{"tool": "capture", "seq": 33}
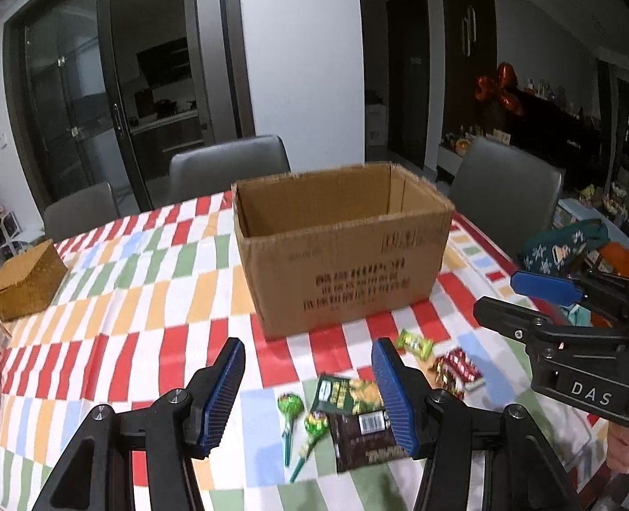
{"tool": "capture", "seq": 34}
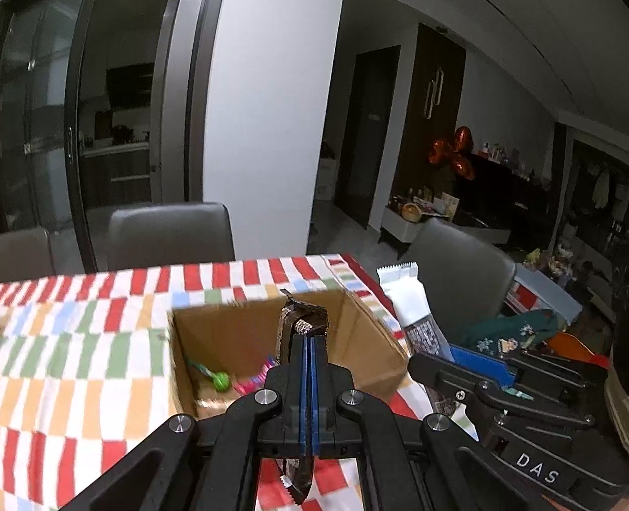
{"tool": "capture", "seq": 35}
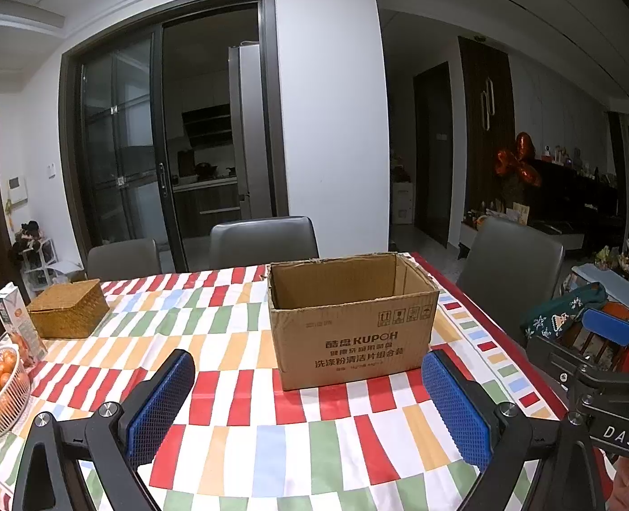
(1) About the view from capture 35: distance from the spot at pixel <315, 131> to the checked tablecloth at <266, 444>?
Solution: 144.5 cm
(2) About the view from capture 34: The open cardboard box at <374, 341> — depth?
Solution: 32.2 cm
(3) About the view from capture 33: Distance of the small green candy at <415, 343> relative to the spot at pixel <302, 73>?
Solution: 135.8 cm
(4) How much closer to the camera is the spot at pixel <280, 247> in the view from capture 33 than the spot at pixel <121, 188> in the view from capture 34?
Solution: 238.9 cm
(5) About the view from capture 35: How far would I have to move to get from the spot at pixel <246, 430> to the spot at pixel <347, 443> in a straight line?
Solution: 13.8 cm
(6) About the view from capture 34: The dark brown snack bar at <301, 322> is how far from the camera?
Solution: 13.2 cm
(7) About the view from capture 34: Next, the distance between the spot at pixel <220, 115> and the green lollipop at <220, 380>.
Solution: 118.8 cm
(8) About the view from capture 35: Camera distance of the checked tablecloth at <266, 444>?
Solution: 29.5 cm
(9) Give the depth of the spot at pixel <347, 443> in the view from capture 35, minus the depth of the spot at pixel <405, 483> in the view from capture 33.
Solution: 11.0 cm
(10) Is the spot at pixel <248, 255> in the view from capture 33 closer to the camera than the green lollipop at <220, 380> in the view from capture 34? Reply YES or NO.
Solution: YES
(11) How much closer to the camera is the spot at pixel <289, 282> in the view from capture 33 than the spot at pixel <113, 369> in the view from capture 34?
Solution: 5.7 cm
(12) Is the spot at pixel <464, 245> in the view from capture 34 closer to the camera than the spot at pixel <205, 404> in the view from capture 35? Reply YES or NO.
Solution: NO
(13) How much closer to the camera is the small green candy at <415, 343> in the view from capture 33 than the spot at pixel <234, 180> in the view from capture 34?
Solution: 101.1 cm
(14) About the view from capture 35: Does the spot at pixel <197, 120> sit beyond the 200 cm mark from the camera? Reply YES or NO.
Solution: YES
